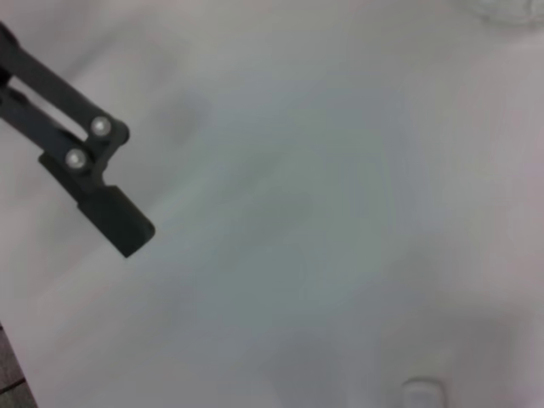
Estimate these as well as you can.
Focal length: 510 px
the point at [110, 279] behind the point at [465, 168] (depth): 3.6 centimetres
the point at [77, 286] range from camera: 23.9 centimetres
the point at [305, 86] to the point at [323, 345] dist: 10.9 centimetres
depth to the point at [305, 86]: 22.3 centimetres
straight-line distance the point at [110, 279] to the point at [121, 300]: 1.1 centimetres
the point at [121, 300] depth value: 23.2 centimetres
